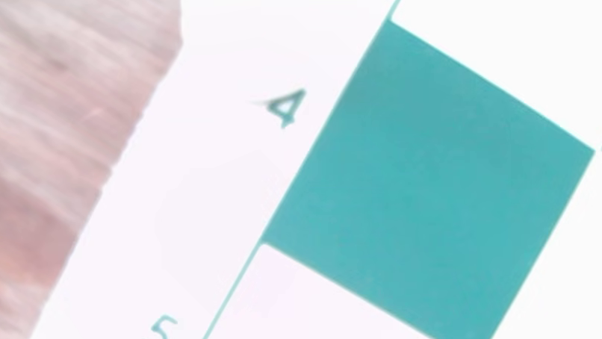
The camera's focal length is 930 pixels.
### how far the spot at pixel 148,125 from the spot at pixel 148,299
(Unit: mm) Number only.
25

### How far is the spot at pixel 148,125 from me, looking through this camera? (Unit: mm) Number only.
131

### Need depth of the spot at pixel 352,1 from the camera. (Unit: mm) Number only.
131

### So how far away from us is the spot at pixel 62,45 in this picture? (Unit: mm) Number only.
133

